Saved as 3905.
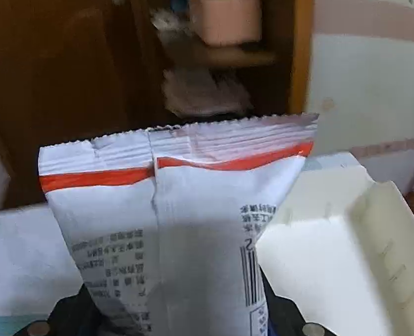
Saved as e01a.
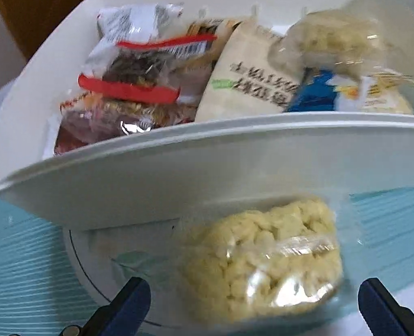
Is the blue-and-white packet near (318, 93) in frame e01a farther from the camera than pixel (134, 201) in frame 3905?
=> Yes
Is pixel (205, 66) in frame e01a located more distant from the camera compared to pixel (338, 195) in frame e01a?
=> Yes
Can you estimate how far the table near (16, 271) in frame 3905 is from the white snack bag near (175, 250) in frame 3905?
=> Approximately 0.388 metres
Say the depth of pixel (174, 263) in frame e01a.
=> Approximately 0.138 metres
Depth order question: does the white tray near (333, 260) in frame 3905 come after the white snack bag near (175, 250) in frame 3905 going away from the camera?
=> Yes
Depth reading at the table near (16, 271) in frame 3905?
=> Approximately 0.342 metres
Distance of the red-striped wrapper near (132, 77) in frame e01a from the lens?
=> Approximately 0.146 metres
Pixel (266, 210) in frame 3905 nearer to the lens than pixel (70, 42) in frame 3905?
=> Yes
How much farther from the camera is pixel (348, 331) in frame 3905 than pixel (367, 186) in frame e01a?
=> 0.147 metres
